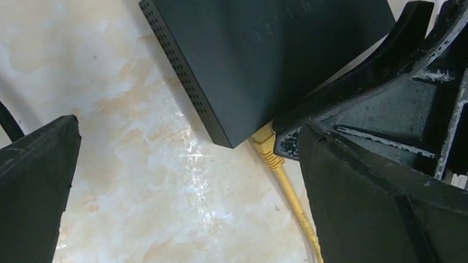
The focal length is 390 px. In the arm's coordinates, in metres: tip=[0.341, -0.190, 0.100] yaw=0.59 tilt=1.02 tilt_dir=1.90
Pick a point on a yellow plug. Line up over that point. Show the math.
Yellow plug: at (261, 139)
Going straight down, the gripper lands at: (129, 124)
Offset right in the image ≈ 0.082 m
Offset up in the image ≈ -0.010 m
Image right, in the arm's axes = (cos(yaw), sin(yaw)) = (cos(0.59), sin(0.59)) = (0.831, 0.556)
Image up, in the arm's axes = (-sin(yaw), cos(yaw)) = (-0.556, 0.831)
Move = offset right × image right + offset up × image up = 0.082 × (0.831, 0.556) + (-0.010) × (-0.556, 0.831) = (0.074, 0.037) m
New position = tip + move = (0.341, -0.190) + (0.074, 0.037) = (0.415, -0.153) m
Length of the move = √(0.074² + 0.037²) = 0.083 m
Already lined up (within 0.02 m)? 0.083 ≥ 0.02, so no
